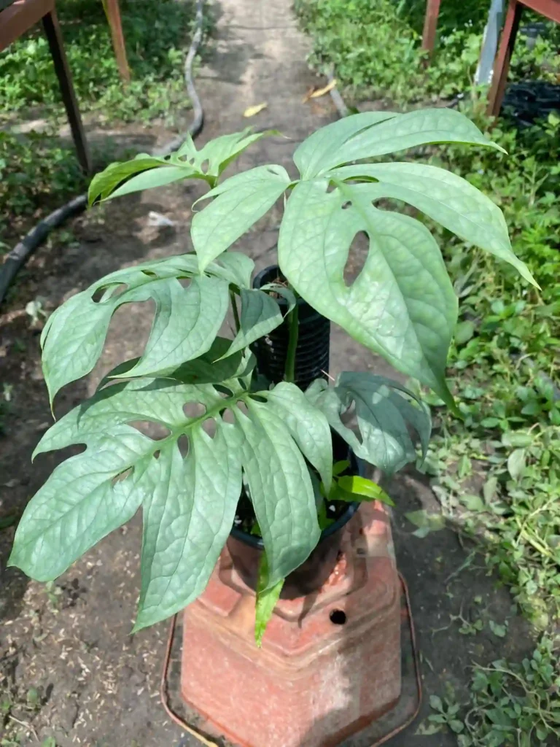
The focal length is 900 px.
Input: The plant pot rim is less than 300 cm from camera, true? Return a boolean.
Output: true
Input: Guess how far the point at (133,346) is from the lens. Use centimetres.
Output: roughly 195.7 cm
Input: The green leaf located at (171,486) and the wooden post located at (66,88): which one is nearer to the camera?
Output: the green leaf
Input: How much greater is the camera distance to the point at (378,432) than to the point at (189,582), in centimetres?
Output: roughly 14.6 cm
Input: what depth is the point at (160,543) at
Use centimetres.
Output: roughly 87.0 cm
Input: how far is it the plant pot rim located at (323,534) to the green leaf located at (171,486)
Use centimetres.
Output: roughly 27.8 cm
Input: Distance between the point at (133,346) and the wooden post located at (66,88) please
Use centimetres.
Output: roughly 84.2 cm
